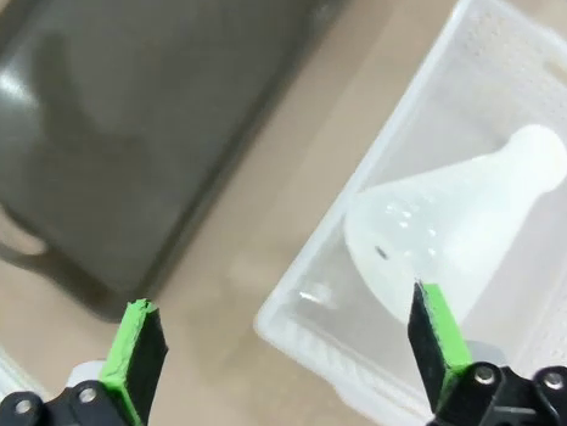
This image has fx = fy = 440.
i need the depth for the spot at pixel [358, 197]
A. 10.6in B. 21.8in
A. 10.6in
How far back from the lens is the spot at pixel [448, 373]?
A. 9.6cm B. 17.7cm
A. 9.6cm
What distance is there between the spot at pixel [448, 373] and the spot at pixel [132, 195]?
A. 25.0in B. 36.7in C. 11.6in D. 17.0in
C. 11.6in
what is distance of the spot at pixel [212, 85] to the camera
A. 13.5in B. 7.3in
A. 13.5in
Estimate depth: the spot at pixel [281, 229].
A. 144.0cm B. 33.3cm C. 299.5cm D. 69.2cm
B. 33.3cm
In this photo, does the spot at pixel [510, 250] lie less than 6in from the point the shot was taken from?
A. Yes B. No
B. No
